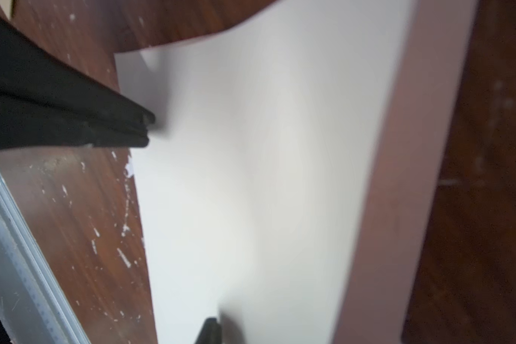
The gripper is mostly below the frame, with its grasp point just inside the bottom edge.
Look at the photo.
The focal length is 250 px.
Q: Tell me whether the paper seen at (266,98) sits left of the fingers. Reply YES or NO.
A: NO
Q: How far must the jaws travel forward to reach the level of the paper seen at (266,98) (mm)?
A: 8
Q: In the image seen by the wrist camera, must the arm shift upward or downward to aim at the paper seen at (266,98)?
A: up
